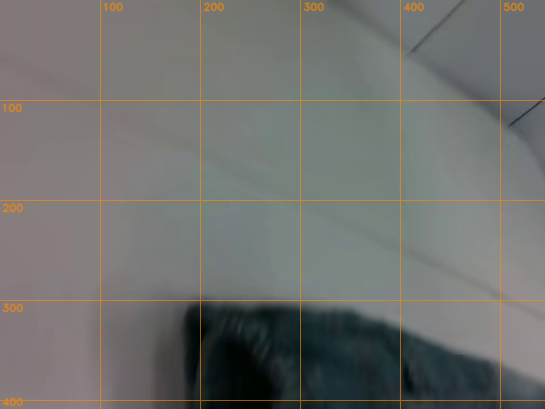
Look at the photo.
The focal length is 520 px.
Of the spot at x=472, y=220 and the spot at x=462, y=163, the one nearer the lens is the spot at x=472, y=220.
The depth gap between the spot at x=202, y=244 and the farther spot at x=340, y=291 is 62 millimetres.
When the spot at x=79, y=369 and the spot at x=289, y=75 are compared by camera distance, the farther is the spot at x=289, y=75.
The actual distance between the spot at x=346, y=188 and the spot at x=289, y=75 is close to 140 millimetres.
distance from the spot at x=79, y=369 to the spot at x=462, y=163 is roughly 625 millimetres
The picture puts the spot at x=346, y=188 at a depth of 470 millimetres.
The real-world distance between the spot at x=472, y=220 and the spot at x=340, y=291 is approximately 319 millimetres.
